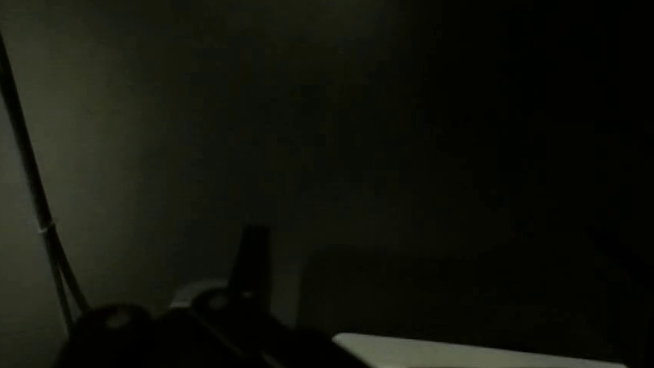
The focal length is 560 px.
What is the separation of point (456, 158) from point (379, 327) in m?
0.17

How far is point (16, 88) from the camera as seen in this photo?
49.5 centimetres

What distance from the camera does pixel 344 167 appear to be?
496 mm

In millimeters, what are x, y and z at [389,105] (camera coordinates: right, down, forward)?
(54, -68, 479)

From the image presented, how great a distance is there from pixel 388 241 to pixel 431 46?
17.5 cm

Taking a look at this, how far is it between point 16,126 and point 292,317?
307 millimetres

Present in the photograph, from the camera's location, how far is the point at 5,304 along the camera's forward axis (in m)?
0.55

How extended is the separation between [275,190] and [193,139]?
3.42 inches

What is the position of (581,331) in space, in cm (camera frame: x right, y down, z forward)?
(23.2, 13.4, 52.0)

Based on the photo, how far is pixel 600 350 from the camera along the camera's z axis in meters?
0.53

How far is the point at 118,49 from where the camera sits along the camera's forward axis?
48.1 centimetres

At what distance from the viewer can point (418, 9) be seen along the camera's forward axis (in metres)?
0.46

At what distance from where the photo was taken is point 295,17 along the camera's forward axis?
465 millimetres

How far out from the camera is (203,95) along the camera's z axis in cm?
48.8

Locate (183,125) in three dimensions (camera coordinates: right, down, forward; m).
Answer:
(-0.127, -0.053, 0.496)

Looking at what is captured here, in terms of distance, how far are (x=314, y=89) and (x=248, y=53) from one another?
64 mm

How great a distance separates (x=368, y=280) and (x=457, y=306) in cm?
8.6

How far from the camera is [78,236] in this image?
530 mm
